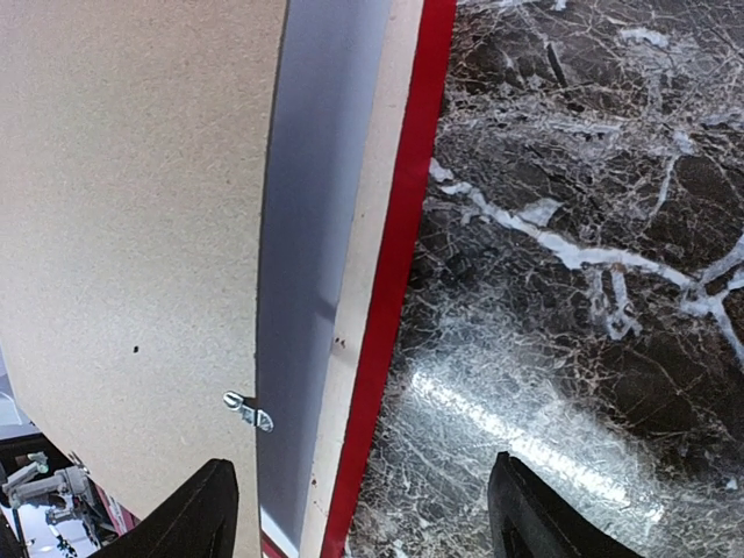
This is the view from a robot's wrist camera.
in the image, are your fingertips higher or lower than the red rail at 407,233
lower
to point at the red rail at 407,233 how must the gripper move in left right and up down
right 16 mm, up 40 mm
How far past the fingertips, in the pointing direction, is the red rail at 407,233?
approximately 77 mm
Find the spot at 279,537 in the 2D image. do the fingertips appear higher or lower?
higher
